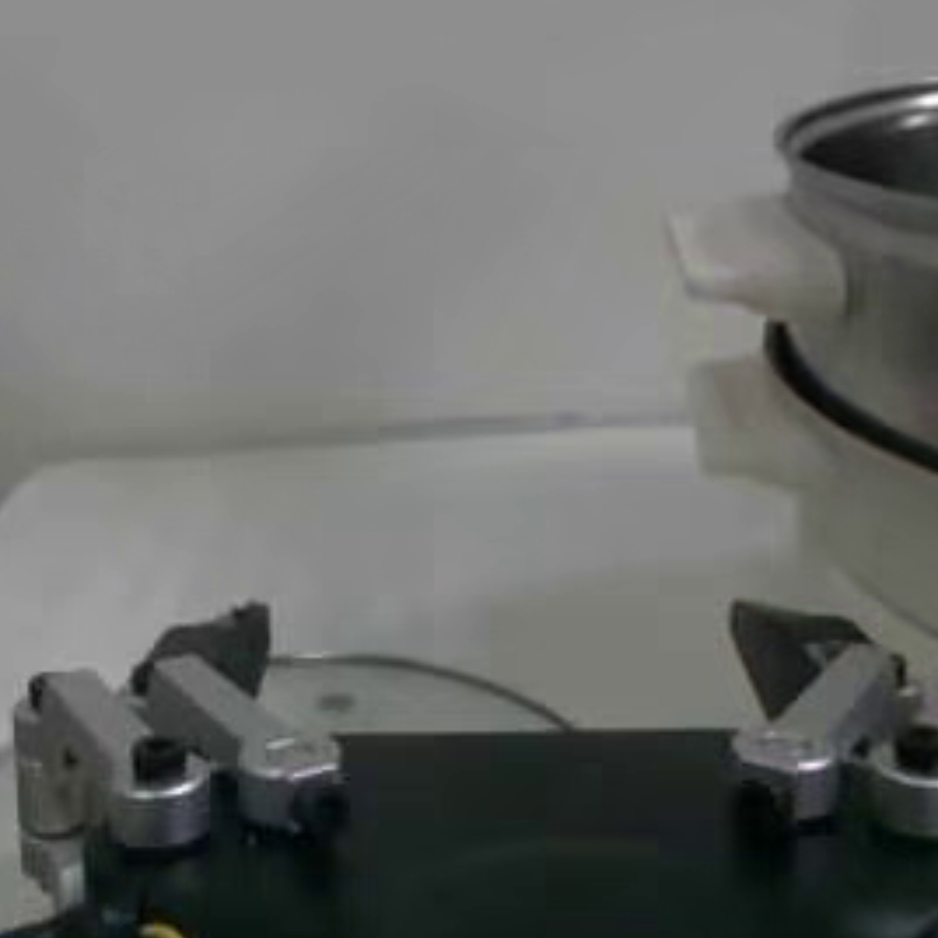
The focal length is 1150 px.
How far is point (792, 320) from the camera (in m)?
0.339
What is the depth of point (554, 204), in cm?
67.0
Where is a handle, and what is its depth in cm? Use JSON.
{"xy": [757, 264], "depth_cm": 34.1}
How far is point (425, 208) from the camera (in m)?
0.674
